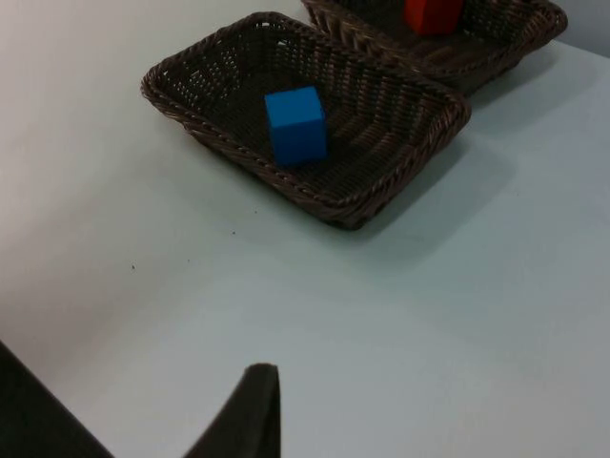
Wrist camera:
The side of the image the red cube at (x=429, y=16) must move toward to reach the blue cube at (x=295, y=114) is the left.
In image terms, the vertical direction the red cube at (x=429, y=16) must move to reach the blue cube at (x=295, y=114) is down.
